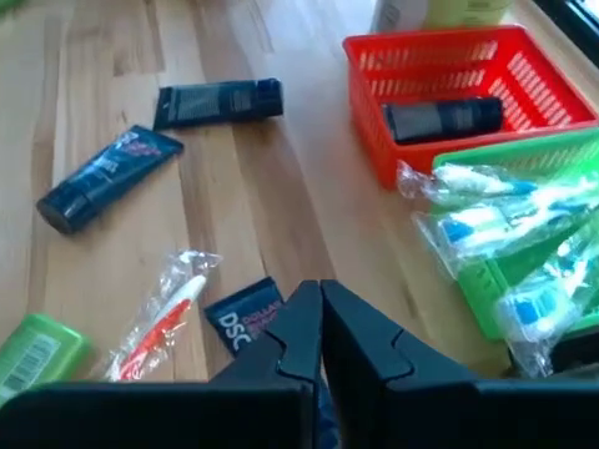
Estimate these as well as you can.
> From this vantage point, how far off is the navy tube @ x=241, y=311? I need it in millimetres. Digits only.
235
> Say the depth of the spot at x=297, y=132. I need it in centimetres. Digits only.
32.1
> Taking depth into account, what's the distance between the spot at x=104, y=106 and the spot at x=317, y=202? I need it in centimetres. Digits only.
18.9
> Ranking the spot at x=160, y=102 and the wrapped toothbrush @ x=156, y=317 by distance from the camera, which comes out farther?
spot at x=160, y=102
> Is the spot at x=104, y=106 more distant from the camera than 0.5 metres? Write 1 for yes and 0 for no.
0
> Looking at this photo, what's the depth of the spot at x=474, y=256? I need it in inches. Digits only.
7.6
